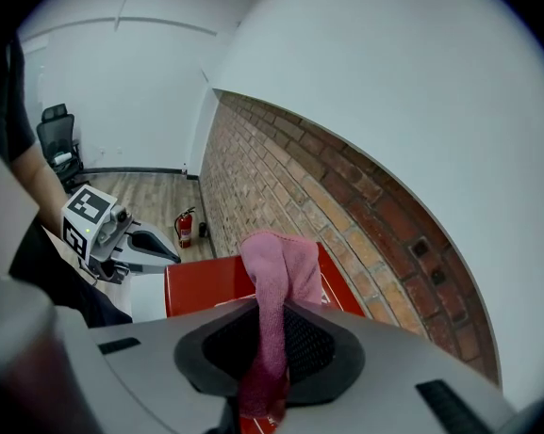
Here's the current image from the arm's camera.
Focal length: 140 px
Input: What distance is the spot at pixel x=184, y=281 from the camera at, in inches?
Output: ~3.8 inches
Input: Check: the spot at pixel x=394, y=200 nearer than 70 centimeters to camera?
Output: Yep
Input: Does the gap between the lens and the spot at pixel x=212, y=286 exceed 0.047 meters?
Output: Yep
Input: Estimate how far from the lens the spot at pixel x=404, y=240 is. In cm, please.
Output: ~25.6 centimeters
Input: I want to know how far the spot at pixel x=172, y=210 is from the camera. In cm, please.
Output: ~167.6 centimeters
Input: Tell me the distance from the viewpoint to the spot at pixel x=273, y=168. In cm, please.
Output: ~65.2 centimeters
